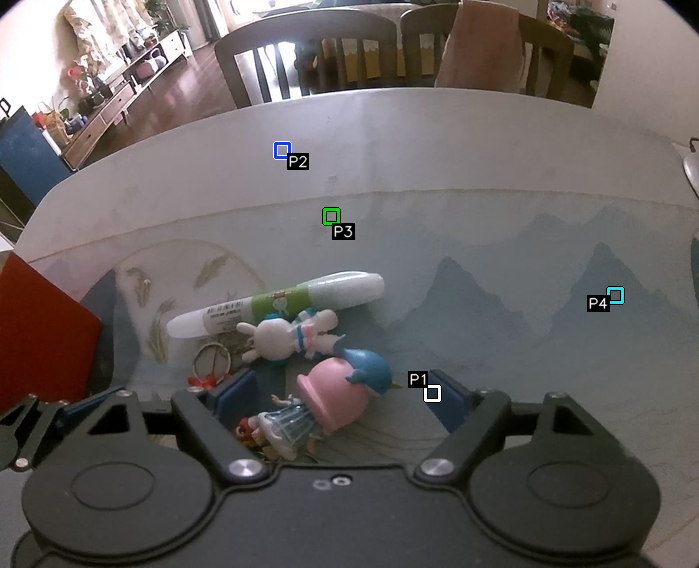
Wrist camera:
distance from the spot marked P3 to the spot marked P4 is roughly 22.3 cm
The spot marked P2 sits 28.7 cm from the camera.
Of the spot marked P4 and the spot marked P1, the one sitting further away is the spot marked P4.
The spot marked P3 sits 23.7 cm from the camera.
